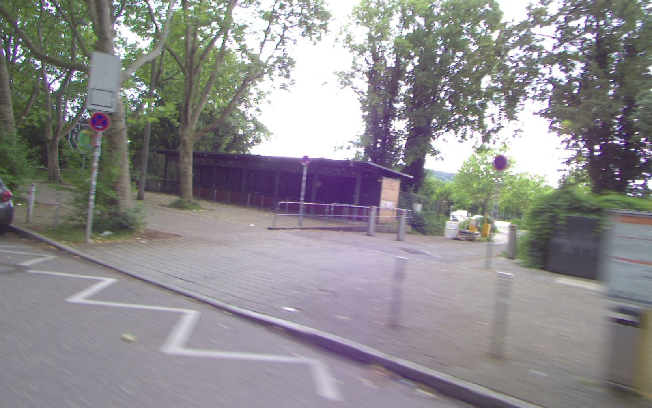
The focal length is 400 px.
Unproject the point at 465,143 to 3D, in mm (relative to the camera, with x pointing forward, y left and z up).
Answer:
(32894, -11640, 4845)

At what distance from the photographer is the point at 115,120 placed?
9.79 meters

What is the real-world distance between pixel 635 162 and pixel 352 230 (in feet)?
52.2

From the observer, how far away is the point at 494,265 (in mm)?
11472

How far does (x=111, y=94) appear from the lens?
36.4 ft

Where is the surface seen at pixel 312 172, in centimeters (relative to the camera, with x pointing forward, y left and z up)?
(2419, 80, 180)

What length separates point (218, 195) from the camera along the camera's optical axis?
3101 cm

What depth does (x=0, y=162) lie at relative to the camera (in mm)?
13699

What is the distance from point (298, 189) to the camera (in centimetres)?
2656

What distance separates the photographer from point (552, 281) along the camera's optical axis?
31.3 ft

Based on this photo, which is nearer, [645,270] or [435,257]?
[645,270]

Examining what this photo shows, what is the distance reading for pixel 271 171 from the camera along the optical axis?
28.0 m

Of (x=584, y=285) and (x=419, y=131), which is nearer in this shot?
(x=584, y=285)

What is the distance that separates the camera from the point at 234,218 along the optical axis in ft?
56.9

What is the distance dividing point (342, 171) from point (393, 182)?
3.42 m

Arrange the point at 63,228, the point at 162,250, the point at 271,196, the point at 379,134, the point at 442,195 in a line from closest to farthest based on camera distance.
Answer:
the point at 162,250 → the point at 63,228 → the point at 271,196 → the point at 379,134 → the point at 442,195

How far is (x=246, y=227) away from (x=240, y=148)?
26.2 metres

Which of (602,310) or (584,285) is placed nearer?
(602,310)

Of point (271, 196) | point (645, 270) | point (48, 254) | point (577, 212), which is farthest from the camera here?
point (271, 196)

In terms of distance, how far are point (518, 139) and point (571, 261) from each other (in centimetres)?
1718

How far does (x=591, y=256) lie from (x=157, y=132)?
37762 mm

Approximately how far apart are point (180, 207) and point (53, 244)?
10.9 m

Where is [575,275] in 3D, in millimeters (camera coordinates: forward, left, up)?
(10819, -6962, -1912)
